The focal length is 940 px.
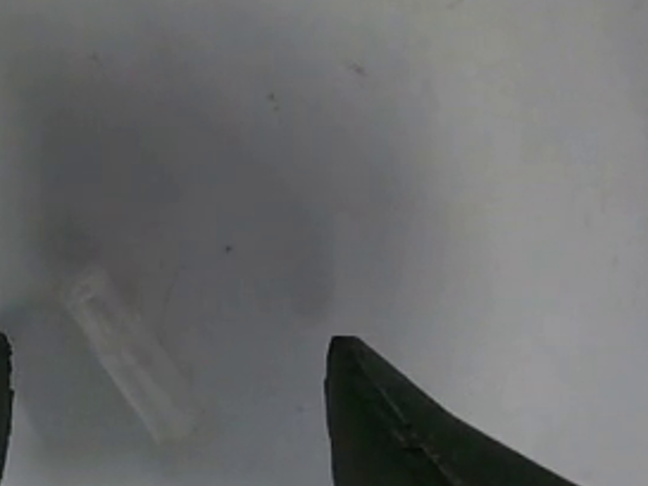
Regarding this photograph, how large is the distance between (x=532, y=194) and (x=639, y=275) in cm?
2.7

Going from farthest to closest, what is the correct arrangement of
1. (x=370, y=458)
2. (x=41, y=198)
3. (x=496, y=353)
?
(x=496, y=353), (x=41, y=198), (x=370, y=458)

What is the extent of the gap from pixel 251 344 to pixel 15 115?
5.5 cm

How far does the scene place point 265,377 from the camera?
6.33 inches

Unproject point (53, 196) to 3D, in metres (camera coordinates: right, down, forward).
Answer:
(-0.040, -0.007, 0.134)

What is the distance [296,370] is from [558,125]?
0.058 m

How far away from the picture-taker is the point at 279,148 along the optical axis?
0.448 ft

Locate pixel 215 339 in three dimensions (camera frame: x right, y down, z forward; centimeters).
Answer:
(-1.8, 1.6, 15.4)

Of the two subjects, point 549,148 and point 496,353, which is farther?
point 496,353

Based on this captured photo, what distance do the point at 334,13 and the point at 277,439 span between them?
0.262 feet

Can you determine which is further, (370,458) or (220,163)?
(220,163)

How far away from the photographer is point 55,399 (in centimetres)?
15.5

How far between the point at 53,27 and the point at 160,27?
0.046 ft

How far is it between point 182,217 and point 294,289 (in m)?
0.023

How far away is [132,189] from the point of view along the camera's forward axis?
0.444ft

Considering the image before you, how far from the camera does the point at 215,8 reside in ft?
0.402

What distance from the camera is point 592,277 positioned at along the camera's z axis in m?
0.161

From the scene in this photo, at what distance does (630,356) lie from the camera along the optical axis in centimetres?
17.3

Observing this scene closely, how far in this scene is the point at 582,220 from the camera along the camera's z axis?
15.4 cm

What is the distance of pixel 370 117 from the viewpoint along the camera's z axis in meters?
0.136

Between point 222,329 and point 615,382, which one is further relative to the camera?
point 615,382

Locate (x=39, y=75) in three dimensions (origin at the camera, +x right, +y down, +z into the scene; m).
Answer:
(-0.039, -0.023, 0.123)

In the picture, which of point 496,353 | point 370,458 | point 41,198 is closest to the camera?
point 370,458
